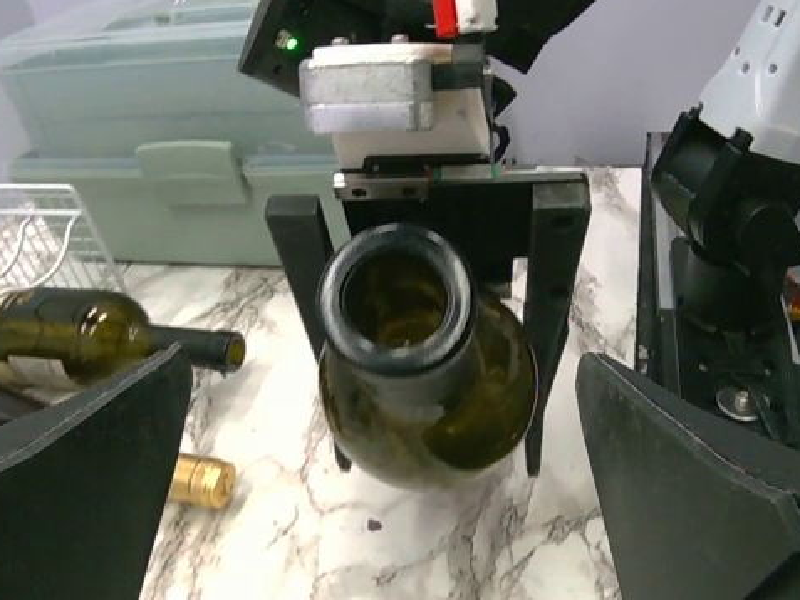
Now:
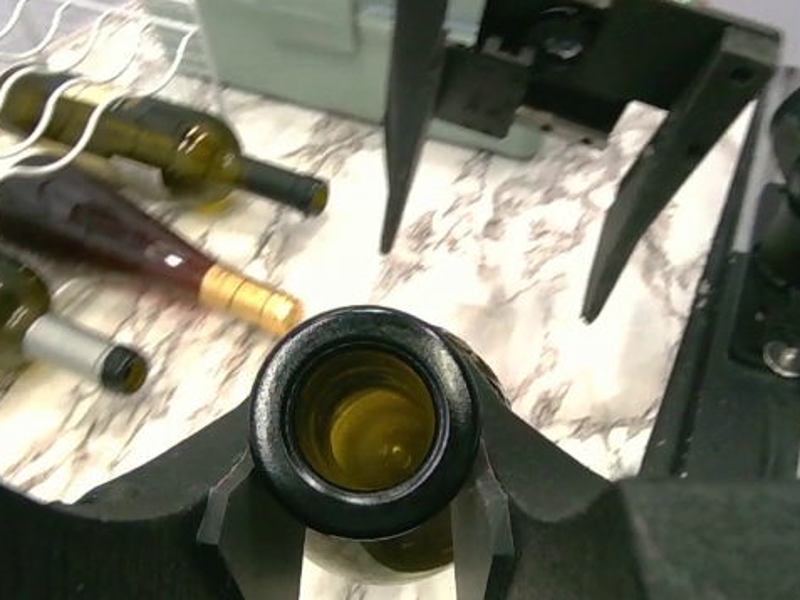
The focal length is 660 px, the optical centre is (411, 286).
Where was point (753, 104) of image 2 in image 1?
[640, 173]
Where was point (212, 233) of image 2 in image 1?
hidden
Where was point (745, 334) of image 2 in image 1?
[694, 388]
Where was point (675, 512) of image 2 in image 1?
on the gripper
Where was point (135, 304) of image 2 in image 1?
hidden
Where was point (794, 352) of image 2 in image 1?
[745, 395]
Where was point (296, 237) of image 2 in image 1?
[219, 397]
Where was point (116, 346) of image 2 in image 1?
hidden
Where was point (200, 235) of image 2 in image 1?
hidden
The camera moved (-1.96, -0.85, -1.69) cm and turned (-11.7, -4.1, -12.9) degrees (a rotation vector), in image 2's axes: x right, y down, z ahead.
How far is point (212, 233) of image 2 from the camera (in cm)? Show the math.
Match in image 1: hidden, so can't triangulate
Depth ≈ 51.7 cm
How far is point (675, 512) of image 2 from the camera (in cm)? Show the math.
Match in image 1: it moves with the camera, so can't triangulate
Depth ≈ 3.4 cm
